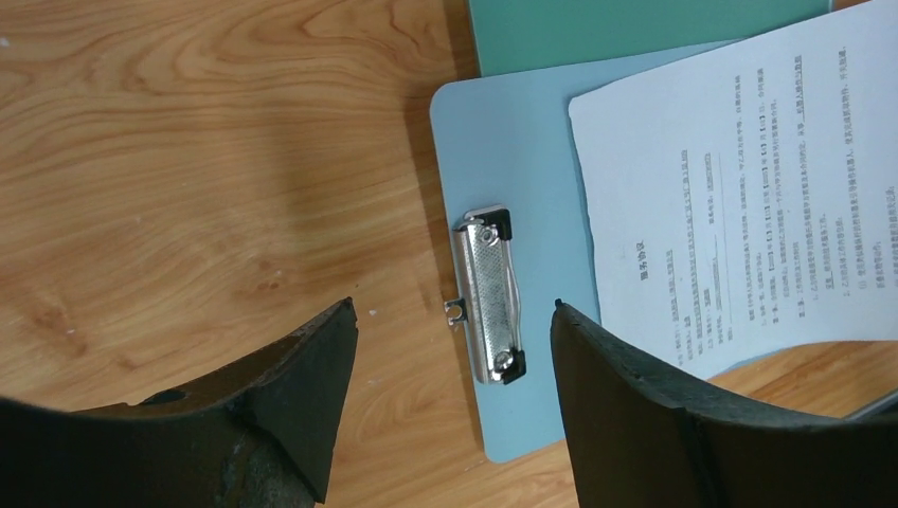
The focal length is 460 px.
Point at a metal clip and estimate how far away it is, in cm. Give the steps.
Location: (489, 295)
Endpoints: (450, 300), (518, 293)
Size in pixels = √((518 − 450)² + (300 − 293)²) = 68 px
True size ≈ 3.7 cm
Distance = focal length × true size ÷ size in pixels = 460 × 3.7 ÷ 68 = 25.0 cm
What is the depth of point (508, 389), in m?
0.269
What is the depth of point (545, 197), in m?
0.251
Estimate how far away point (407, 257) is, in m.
0.239
